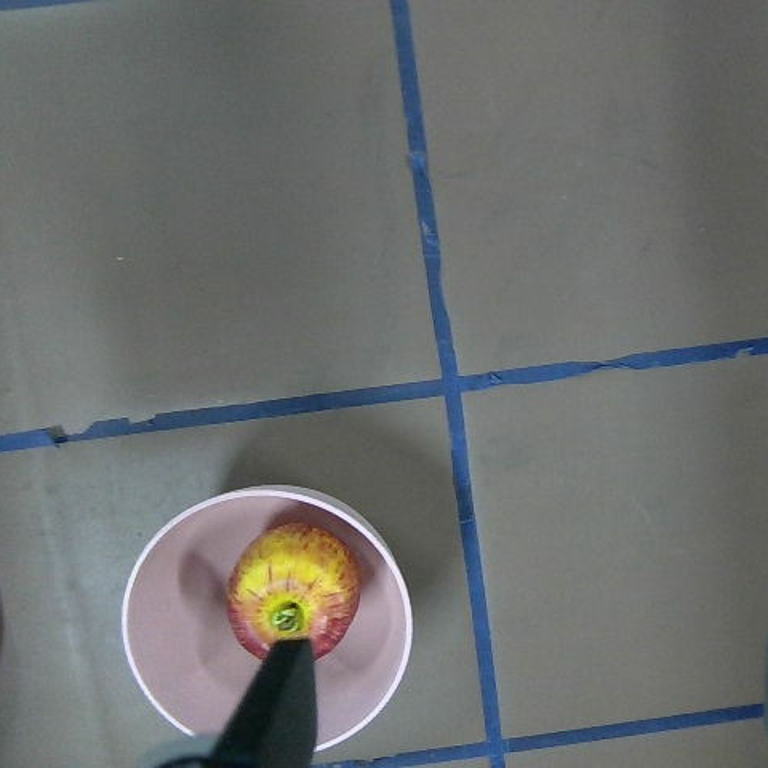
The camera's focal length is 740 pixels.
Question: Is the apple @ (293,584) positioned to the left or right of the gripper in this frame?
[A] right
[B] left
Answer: B

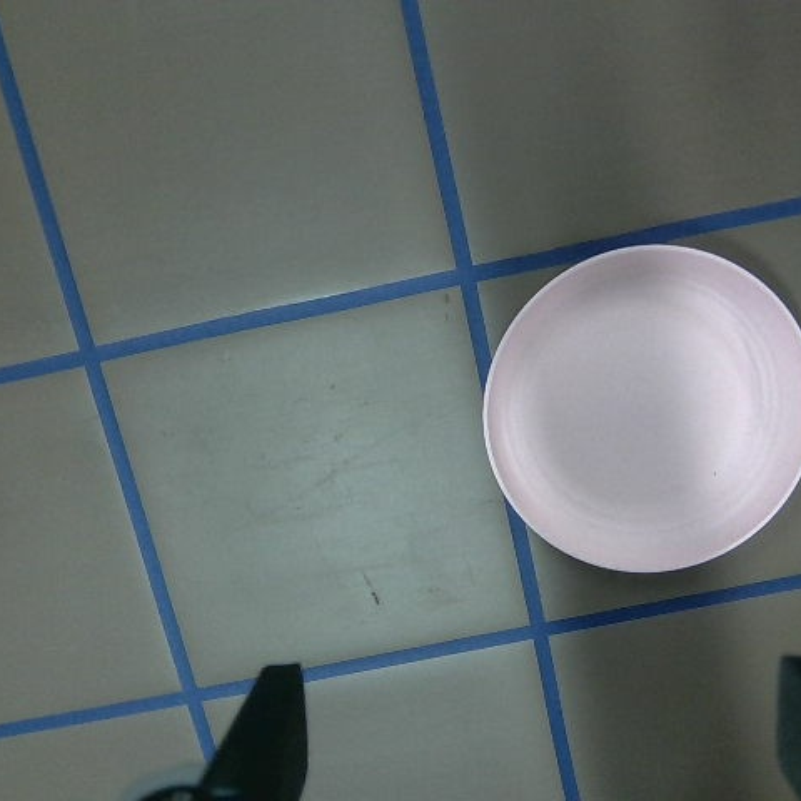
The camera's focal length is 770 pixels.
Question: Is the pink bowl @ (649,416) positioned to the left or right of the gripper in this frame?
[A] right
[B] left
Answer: A

